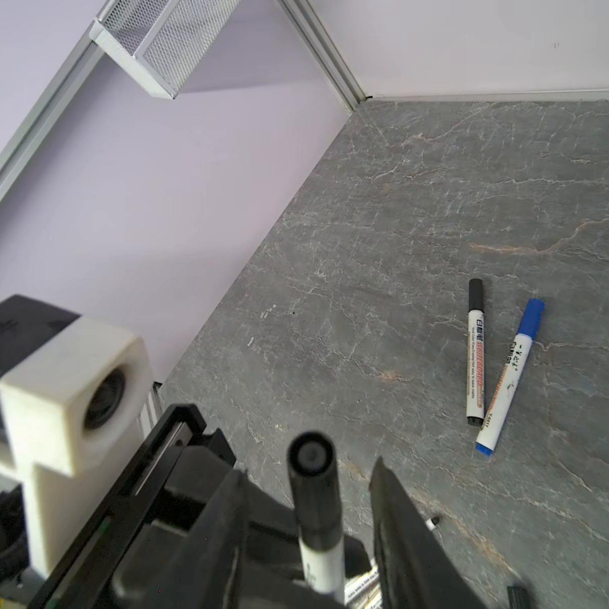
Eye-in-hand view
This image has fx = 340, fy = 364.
Q1. The black cap at pixel column 311, row 460 width (inches)? Reply in plain English.
A1. A gripper closing on the black cap at pixel column 311, row 460 needs an opening of about 0.5 in.

